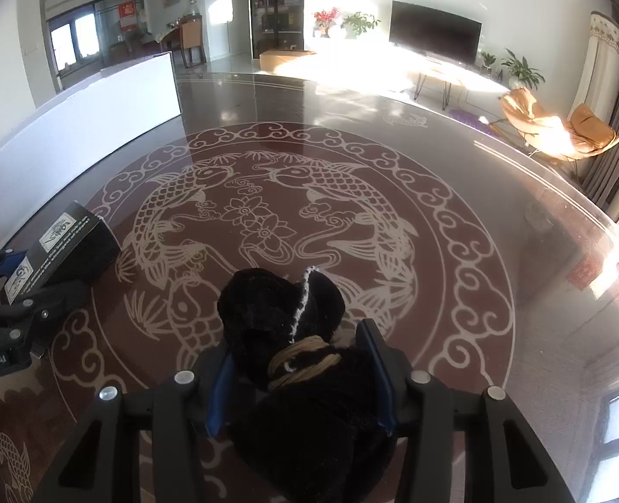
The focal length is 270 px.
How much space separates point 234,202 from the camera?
18.6 centimetres

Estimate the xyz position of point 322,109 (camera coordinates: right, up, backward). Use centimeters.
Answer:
(1.9, 18.5, -31.3)

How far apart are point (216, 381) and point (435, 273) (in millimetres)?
134

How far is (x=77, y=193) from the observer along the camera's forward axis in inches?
8.04

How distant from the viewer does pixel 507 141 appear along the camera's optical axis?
149.2cm

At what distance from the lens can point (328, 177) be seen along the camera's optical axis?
0.683ft

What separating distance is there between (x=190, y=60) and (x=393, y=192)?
15.599 ft

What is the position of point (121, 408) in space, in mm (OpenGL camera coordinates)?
(-54, -45, -52)

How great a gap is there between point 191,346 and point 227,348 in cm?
4.0

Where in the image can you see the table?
[449,167]

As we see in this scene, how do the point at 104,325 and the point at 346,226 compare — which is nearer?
the point at 104,325

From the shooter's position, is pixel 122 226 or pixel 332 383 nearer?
pixel 332 383

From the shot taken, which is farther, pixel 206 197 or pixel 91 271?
pixel 206 197

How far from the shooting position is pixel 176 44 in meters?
2.946

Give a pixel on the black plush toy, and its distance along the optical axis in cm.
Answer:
(292, 350), 9.1 cm

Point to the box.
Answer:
(59,254)

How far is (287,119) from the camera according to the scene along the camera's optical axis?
28.8 cm

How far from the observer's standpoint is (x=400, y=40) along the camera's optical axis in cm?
197.0

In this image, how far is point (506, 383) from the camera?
0.337 feet

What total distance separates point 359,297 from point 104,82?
1.086 ft
